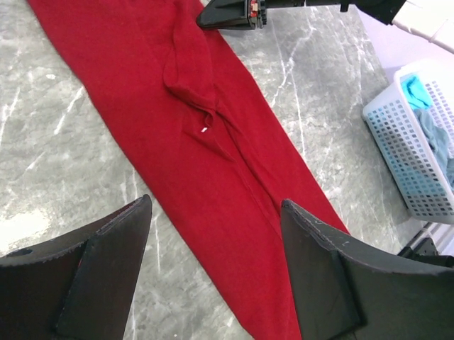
<question>What lateral offset do the fingertips have to make up to be aligned with the red cloth @ column 179, row 102?</question>
<answer>5.9 cm left</answer>
<question>how far till the fingertips are even with the red cloth @ column 179, row 102</question>
<answer>About 22.1 cm</answer>
